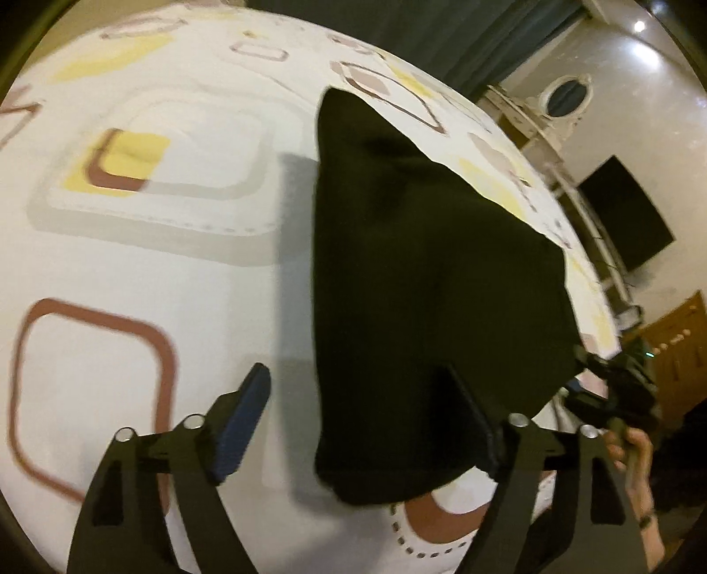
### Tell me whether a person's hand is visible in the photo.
Yes, at the right edge.

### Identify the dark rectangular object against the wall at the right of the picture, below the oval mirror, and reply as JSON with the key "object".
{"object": "flat dark screen, likely a TV"}

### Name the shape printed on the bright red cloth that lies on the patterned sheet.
The cloth lying on the patterned sheet is black, not bright red, and no printed shape is visible on it.

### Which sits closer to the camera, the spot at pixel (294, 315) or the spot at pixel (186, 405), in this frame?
the spot at pixel (186, 405)

